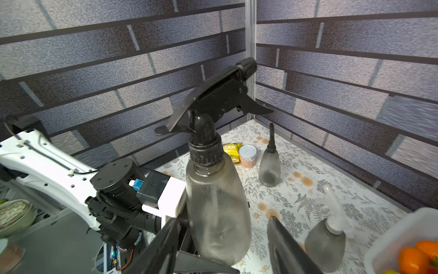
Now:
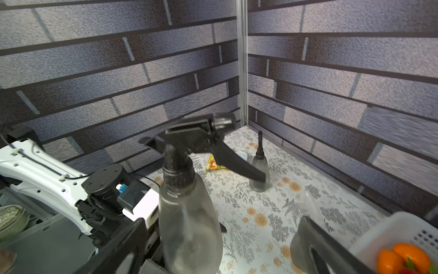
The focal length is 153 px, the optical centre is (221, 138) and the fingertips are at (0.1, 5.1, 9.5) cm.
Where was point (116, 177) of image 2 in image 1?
[127, 172]
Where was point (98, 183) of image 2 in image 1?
[107, 178]
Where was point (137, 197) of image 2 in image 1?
[158, 188]
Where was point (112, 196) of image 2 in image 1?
[123, 192]
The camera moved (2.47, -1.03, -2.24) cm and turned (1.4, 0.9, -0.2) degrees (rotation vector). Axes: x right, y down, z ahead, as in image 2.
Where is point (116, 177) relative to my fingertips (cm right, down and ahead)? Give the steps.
Same point in image 1: (127, 172)
Lens distortion: small
Without the rotation = (127, 172) rotated by (-1.4, -0.9, 0.2) degrees = (123, 176)
Shift in x = 123 - 116 = 7 px, too small to triangulate
Estimated depth ~ 24.2 cm
Right of the camera ~ -16.6 cm
Down from the camera ~ 5.8 cm
From the fingertips = (right, down, depth) - fingertips = (-16.6, 5.8, 24.2) - (0.1, 5.1, 9.5) = (-16.7, 0.7, 14.7) cm
Would the fingertips close on that exact spot? no
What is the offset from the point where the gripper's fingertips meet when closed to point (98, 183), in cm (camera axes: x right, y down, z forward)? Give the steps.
Same point in image 1: (107, 178)
Lens distortion: small
Without the rotation = (107, 178) rotated by (-1.4, -0.9, 0.2) degrees = (102, 182)
Shift in x = 102 - 98 = 4 px, too small to triangulate
Estimated depth ~ 24.2 cm
Right of the camera ~ -19.5 cm
Down from the camera ~ 6.6 cm
From the fingertips = (right, down, depth) - fingertips = (-19.5, 6.6, 24.2) - (0.1, 5.1, 9.5) = (-19.6, 1.5, 14.7) cm
Would the fingertips close on that exact spot? no
